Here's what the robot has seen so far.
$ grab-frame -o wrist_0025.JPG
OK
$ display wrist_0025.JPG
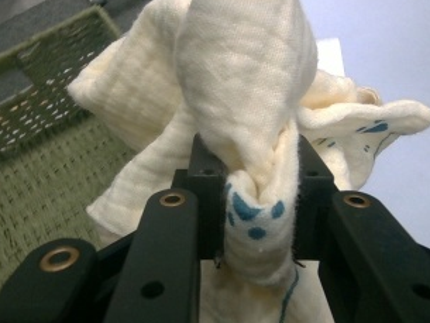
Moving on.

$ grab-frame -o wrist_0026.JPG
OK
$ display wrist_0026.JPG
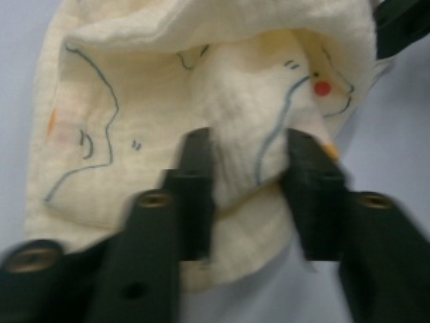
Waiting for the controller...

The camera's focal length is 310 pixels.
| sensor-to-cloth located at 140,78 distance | 13 cm. |
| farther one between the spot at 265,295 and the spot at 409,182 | The spot at 409,182. |
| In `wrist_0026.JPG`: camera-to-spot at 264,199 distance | 10 cm. |
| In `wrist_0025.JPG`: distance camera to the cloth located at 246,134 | 9 cm. |
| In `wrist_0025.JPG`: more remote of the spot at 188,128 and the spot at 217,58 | The spot at 188,128. |
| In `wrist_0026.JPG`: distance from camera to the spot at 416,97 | 17 cm. |
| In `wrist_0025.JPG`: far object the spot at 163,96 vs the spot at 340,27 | The spot at 340,27. |
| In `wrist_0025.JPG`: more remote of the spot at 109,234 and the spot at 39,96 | The spot at 39,96. |
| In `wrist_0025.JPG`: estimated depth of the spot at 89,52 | 32 cm. |
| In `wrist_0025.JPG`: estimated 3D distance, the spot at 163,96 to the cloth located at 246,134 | 7 cm. |
